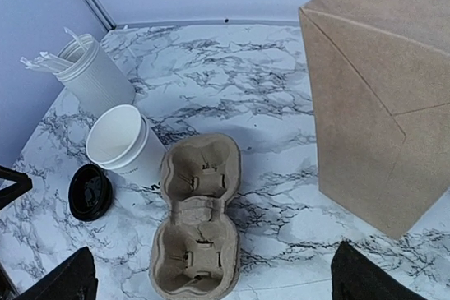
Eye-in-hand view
If the robot picked up the brown paper bag seen at (392, 30), it would carry it to the black lid by moving it to the left in the frame.
Along the image's vertical axis, the brown paper bag seen at (392, 30) is displaced from the black lid in this direction: up.
